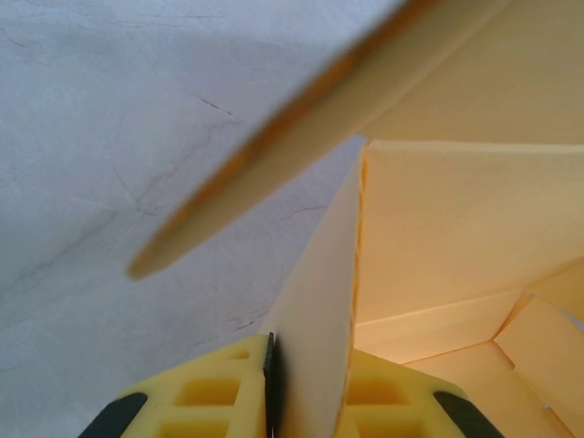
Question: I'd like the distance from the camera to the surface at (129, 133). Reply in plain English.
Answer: Close to 17.2 cm.

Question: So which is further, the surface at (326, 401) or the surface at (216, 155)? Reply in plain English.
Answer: the surface at (216, 155)

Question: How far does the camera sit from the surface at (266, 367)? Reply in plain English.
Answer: 7.2 cm, roughly.

